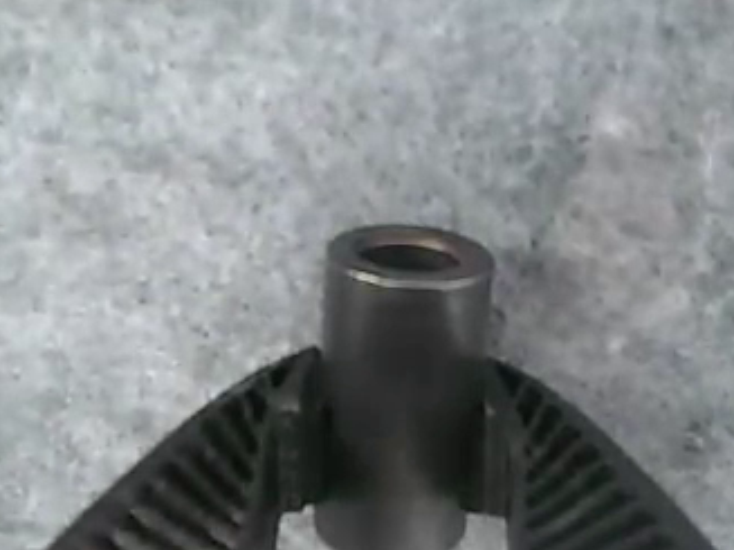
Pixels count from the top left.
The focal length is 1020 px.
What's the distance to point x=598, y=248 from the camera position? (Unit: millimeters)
128 millimeters
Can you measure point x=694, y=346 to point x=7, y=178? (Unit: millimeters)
89 millimeters
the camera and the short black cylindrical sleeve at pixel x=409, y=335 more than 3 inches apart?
yep
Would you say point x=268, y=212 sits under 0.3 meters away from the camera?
yep
